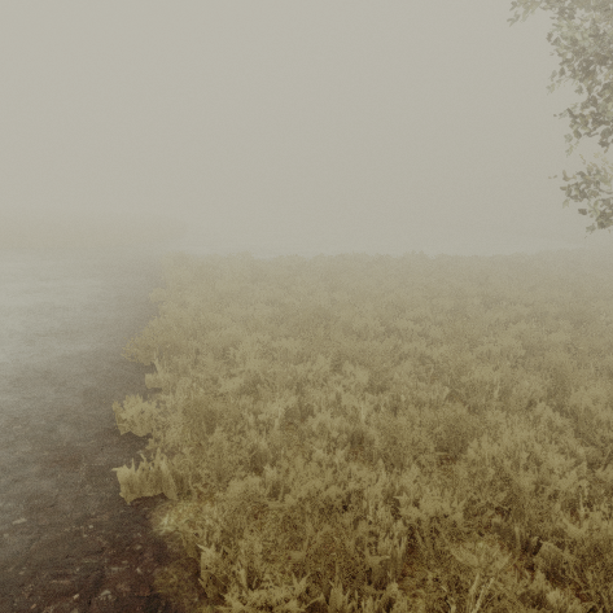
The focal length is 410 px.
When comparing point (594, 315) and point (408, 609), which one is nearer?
point (408, 609)

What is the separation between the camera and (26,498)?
4.14 m

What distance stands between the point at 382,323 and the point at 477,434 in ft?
15.0

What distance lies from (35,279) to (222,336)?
9.88m

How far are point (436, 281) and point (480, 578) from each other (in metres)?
12.5

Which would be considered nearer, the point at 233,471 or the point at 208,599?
the point at 208,599

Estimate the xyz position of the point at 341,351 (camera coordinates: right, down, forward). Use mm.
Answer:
(612, 766, 7333)

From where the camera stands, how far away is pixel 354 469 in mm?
4027

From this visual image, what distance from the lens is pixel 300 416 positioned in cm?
554

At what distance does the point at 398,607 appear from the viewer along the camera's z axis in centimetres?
294

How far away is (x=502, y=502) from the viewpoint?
3.85 m

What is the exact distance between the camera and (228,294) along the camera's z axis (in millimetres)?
11073

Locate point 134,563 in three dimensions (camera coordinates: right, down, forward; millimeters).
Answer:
(-1373, 2027, 3480)

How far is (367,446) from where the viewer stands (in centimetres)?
500

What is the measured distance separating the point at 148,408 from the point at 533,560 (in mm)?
4124

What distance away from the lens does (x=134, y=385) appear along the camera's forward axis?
6.51m

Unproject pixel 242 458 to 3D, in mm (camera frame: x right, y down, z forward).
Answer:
(-655, 1544, 4416)

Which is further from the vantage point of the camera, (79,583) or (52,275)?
(52,275)

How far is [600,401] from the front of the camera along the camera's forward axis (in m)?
5.29

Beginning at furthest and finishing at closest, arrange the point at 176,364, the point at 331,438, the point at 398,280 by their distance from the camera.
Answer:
the point at 398,280
the point at 176,364
the point at 331,438

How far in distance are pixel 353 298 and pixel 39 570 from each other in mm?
9072

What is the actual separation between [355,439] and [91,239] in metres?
22.2

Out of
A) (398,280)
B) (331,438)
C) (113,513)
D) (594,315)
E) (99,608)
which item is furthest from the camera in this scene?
(398,280)
